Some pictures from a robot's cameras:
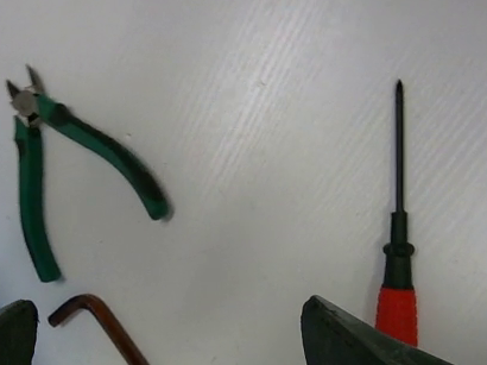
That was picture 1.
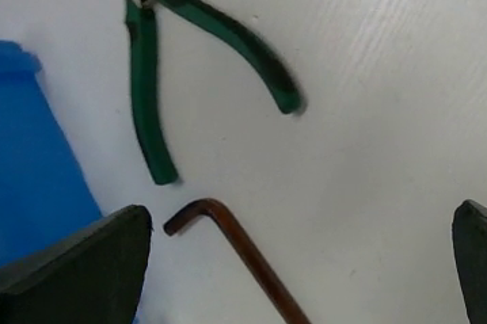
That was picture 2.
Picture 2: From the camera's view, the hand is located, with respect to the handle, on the right.
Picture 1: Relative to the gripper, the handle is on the left.
